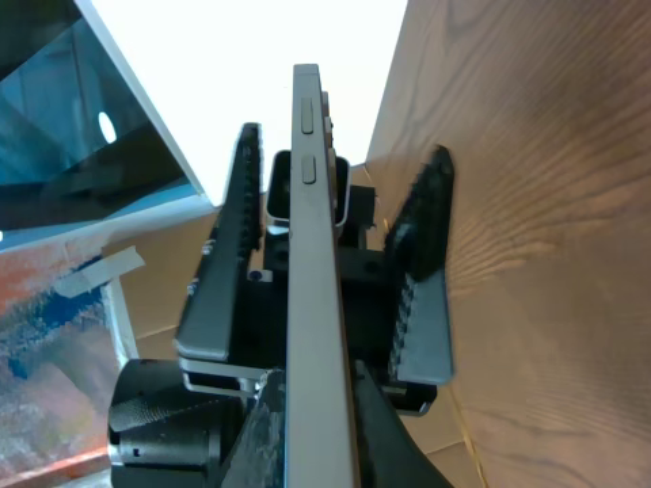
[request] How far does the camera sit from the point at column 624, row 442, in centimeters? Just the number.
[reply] 40.3
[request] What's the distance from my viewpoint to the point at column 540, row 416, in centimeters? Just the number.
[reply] 54.4
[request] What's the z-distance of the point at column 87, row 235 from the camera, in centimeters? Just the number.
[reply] 86.1
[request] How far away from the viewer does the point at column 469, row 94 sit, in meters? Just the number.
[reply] 0.477
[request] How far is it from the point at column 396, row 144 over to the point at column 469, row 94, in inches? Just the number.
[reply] 10.7
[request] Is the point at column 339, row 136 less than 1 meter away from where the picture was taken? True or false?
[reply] True
